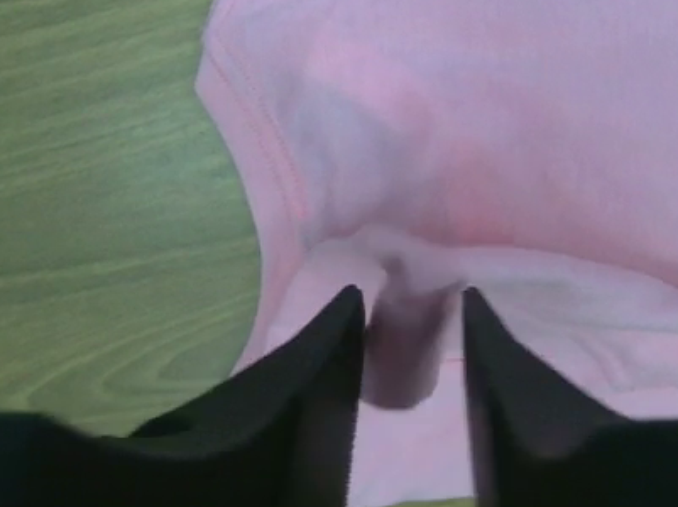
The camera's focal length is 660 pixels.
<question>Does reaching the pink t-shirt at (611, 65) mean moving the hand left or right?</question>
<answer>right</answer>
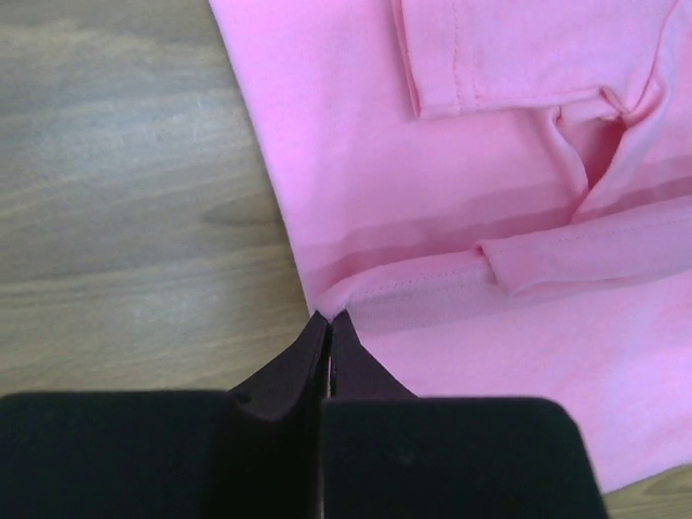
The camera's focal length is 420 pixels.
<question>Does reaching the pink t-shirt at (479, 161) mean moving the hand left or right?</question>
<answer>right</answer>
